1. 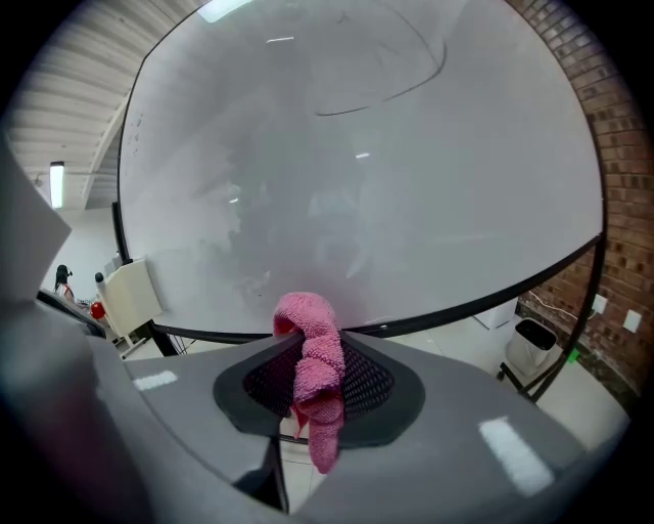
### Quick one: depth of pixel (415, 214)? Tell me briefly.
29 cm or so.

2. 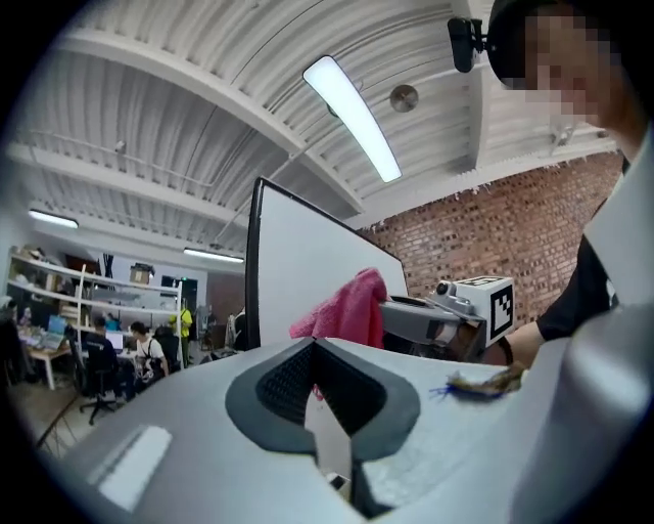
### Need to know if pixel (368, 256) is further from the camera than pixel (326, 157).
nope

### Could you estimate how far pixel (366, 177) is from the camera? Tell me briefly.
184 cm, roughly.

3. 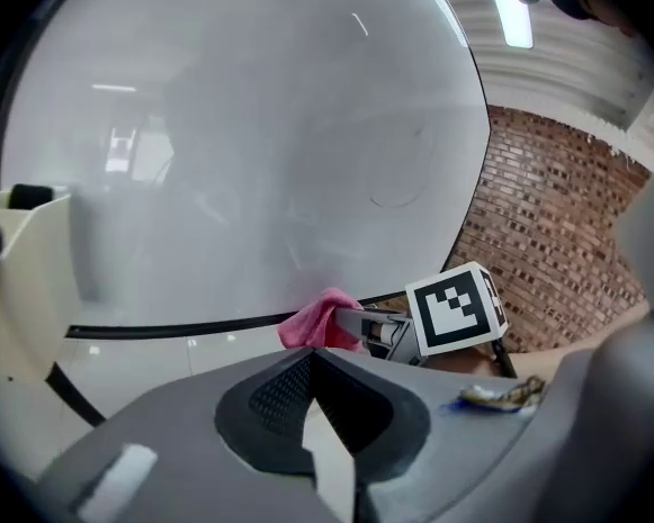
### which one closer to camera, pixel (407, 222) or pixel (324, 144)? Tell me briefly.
Pixel (324, 144) is closer to the camera.

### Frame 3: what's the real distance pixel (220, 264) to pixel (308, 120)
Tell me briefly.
They're about 20 cm apart.

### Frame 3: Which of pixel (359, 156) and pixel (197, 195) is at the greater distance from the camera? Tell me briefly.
I think pixel (359, 156).

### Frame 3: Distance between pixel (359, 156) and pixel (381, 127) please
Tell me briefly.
Around 6 cm.

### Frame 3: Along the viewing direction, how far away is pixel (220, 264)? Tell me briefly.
Around 19 cm.

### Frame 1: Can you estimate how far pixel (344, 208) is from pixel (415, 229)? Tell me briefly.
Just about 15 cm.

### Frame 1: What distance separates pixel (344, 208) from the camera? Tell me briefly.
About 30 cm.

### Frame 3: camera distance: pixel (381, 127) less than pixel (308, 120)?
nope

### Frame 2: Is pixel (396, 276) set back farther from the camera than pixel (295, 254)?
yep

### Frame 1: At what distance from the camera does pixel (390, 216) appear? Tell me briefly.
Its depth is about 29 cm.

